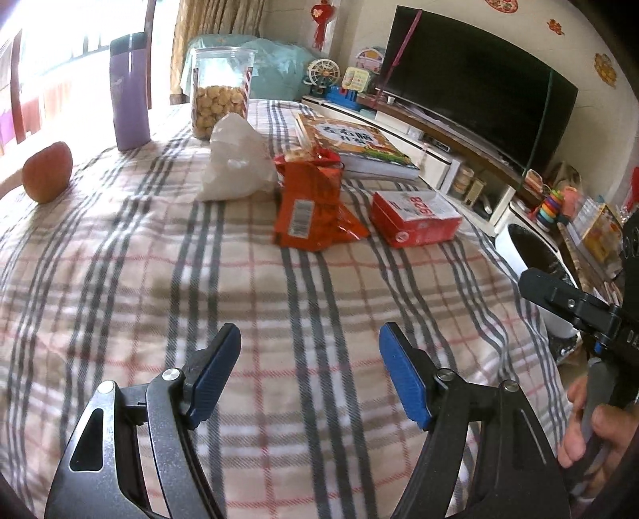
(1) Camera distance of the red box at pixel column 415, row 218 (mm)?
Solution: About 196 millimetres
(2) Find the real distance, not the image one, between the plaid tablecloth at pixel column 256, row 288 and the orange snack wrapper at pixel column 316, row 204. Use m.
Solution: About 0.076 metres
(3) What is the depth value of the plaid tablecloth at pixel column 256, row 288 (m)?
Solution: About 0.160 metres
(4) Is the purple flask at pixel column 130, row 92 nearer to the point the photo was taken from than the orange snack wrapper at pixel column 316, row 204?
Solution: No
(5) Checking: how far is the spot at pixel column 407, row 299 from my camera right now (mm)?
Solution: About 179 millimetres
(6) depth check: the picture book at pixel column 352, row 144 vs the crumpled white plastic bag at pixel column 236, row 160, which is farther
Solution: The picture book
